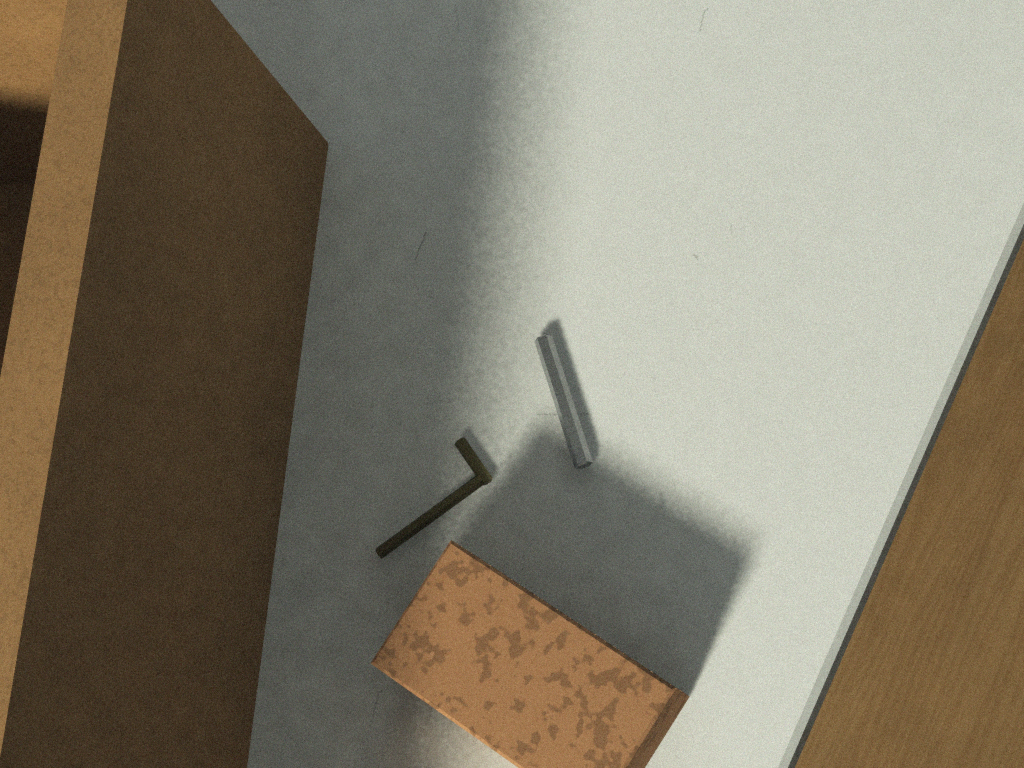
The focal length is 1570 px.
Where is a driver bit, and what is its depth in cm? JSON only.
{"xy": [563, 402], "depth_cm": 40.6}
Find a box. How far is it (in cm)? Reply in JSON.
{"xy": [524, 672], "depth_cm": 36.6}
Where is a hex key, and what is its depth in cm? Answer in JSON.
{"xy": [443, 504], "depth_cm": 40.8}
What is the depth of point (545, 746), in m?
0.361
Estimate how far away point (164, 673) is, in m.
0.356
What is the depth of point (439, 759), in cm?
39.4
